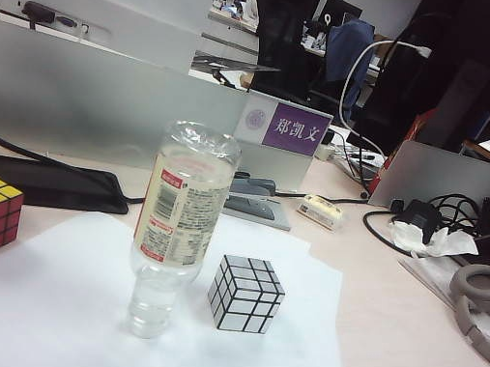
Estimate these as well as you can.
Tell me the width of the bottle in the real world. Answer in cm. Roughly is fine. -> 6
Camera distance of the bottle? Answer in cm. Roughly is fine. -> 34
